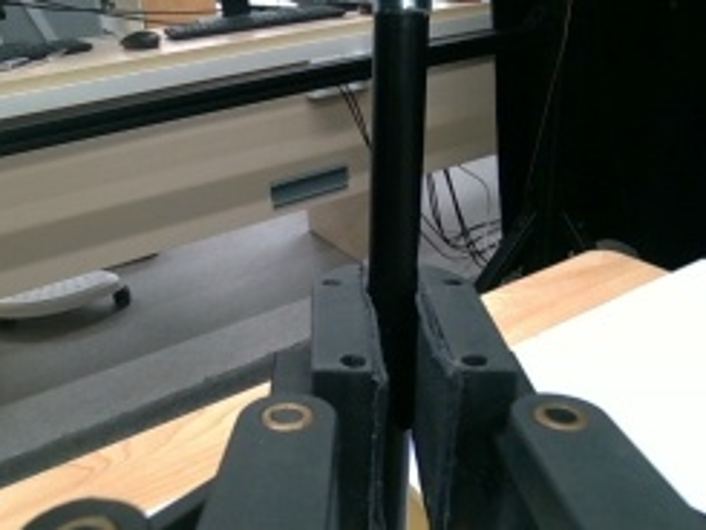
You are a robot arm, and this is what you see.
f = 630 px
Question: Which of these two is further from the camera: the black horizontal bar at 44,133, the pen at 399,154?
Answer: the black horizontal bar

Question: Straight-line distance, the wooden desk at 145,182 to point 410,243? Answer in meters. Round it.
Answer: roughly 1.33 m

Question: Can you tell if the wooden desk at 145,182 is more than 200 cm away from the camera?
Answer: no

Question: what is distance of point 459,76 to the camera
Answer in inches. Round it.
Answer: roughly 64 in

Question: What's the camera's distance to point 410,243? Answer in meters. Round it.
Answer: roughly 0.10 m

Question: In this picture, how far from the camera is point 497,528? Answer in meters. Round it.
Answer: roughly 0.08 m

